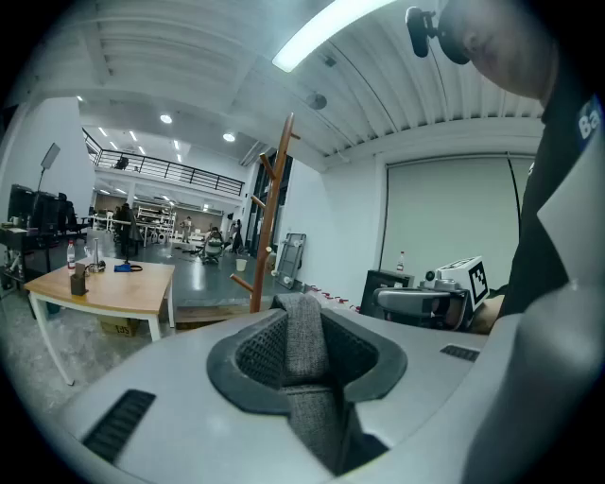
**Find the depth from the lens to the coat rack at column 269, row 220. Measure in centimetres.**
About 47.5 cm.

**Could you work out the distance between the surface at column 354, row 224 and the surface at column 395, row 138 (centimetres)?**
Estimated: 139.5 cm.

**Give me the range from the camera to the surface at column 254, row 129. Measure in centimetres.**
About 164.4 cm.

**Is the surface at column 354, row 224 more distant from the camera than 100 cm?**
yes

